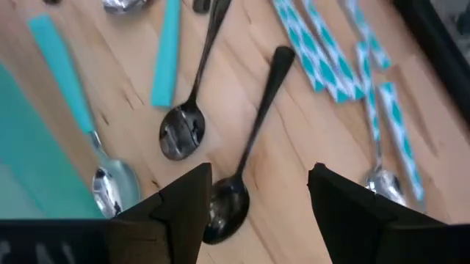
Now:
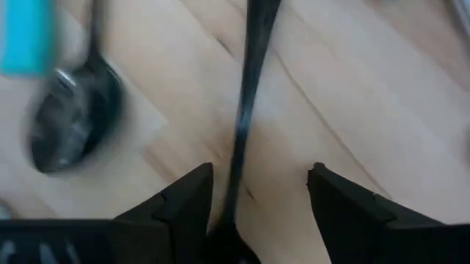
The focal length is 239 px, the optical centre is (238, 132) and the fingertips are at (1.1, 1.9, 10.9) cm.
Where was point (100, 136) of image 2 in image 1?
[198, 144]
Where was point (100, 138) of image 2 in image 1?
[198, 145]
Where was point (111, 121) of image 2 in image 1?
[200, 137]
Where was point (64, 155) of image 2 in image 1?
[182, 151]
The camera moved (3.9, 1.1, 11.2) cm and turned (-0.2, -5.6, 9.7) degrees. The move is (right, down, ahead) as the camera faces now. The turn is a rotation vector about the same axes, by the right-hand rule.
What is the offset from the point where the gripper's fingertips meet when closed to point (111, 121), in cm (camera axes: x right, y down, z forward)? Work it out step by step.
Match in image 1: (200, 137)
Lens distortion: small
With the camera's turn undone = (200, 137) rotated by (0.2, 5.6, -9.7) degrees = (225, 140)
Shift in x = 225 − 111 = 114 px
Pixels from centre = 225 − 238 = -13 px
Depth = (focal length × move right − pixels from centre × move ahead) / shift = (239 × 3.9 − (-13) × 11.2) / 114 = (932.1 − (-145.6)) / 114 = 1077.7 / 114 = 9.5 cm
Right of the camera = (x − centre x) × depth / focal length = (111 − 238) × 9.5 / 239 = -5.0 cm
Down from the camera = (y − centre y) × depth / focal length = (121 − 132) × 9.5 / 239 = -0.4 cm
Offset = (right, down, depth) − fingertips = (-5.0, -0.4, 9.5) − (1.1, 1.9, 10.9) = (-6.1, -2.3, -1.4) cm
Is that point where the fingertips would close? no
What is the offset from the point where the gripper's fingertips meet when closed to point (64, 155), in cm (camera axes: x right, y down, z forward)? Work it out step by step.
Match in image 1: (182, 151)
Lens distortion: small
With the camera's turn undone = (182, 151) rotated by (0.2, 5.6, -9.7) degrees = (210, 157)
Shift in x = 210 − 64 = 146 px
Pixels from centre = 210 − 238 = -28 px
Depth = (focal length × move right − pixels from centre × move ahead) / shift = (239 × 3.9 − (-28) × 11.2) / 146 = (932.1 − (-313.6)) / 146 = 1245.7 / 146 = 8.5 cm
Right of the camera = (x − centre x) × depth / focal length = (64 − 238) × 8.5 / 239 = -6.2 cm
Down from the camera = (y − centre y) × depth / focal length = (155 − 132) × 8.5 / 239 = 0.8 cm
Offset = (right, down, depth) − fingertips = (-6.2, 0.8, 8.5) − (1.1, 1.9, 10.9) = (-7.3, -1.1, -2.4) cm
Is that point where the fingertips would close? no
